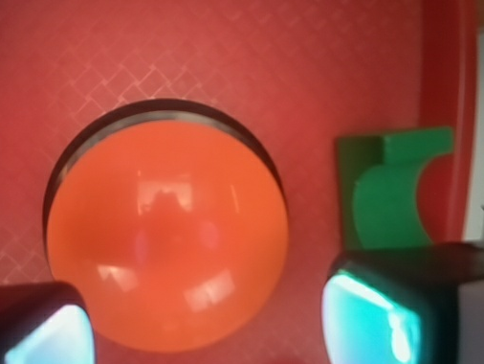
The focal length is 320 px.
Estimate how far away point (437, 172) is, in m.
0.128
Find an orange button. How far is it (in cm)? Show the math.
Pixel: (166, 240)
Edges: (99, 143), (241, 325)
Size in the image = √((241 - 99)² + (325 - 143)²) = 231 px
Physical size ≈ 7.2 cm
Distance = focal length × physical size / size in the image = 320 × 7.2 / 231 = 10.0 cm
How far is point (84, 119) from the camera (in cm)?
11.7
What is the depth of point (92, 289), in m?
0.093
